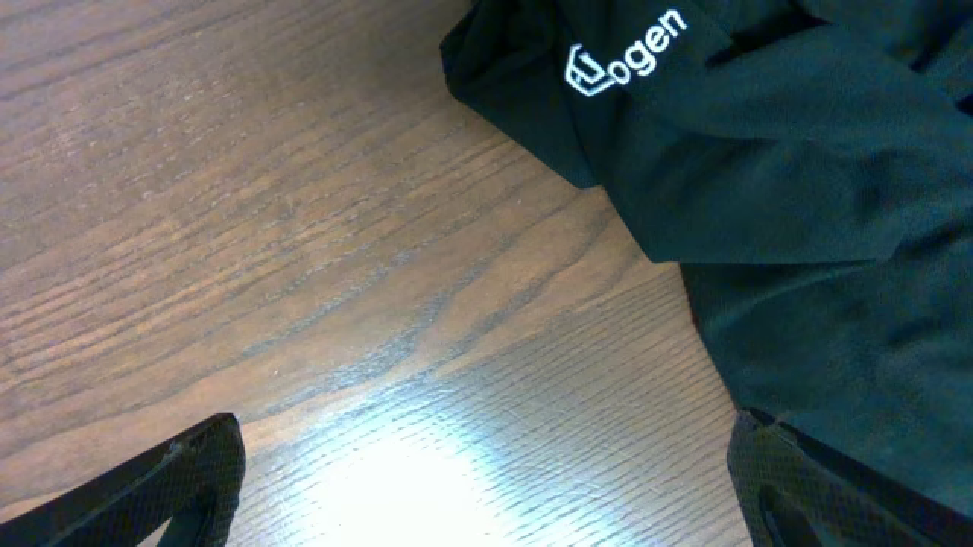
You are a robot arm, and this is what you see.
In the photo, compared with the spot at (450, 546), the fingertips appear higher.
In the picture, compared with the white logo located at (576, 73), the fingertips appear lower.
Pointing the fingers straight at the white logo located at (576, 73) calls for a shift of 38 mm to the right and 61 mm up.
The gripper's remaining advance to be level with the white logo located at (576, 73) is 145 mm.
